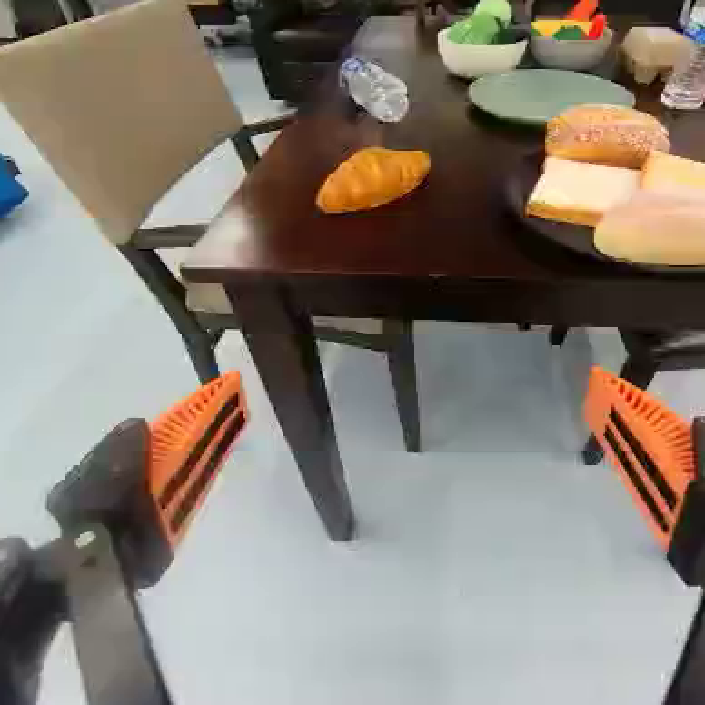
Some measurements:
For my lab report, what is the width of the golden croissant?
a) 6.1 centimeters
b) 11.3 centimeters
c) 3.2 centimeters
d) 1.7 centimeters
Answer: a) 6.1 centimeters
What's farther from the viewpoint: the white bowl at column 466, row 59 or the black plate at column 575, row 238?
a) the black plate
b) the white bowl
Answer: b) the white bowl
